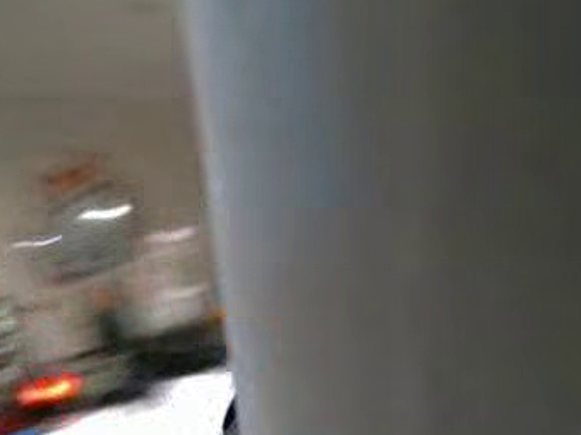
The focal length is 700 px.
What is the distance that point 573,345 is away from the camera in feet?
0.138

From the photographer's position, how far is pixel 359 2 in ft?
0.136

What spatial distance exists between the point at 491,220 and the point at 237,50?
2.0 cm

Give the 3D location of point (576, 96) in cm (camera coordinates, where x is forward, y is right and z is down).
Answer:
(3.8, 1.6, -0.7)

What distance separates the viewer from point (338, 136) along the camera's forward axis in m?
0.045

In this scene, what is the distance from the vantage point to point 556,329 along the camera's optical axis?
42 mm

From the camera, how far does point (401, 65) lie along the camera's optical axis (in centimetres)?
4.1

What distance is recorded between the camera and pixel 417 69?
41 millimetres

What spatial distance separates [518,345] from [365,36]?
21mm

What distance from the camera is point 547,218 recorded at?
0.132ft

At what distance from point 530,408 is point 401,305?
0.44 inches

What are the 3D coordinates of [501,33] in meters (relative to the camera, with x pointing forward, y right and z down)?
(0.039, 0.012, -0.010)

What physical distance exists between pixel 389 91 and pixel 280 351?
2.2 cm

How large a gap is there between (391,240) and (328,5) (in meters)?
0.015

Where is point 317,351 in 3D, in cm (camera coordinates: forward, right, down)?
(5.0, 0.2, 1.0)

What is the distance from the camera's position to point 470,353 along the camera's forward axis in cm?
4.4

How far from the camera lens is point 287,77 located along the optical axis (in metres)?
0.046
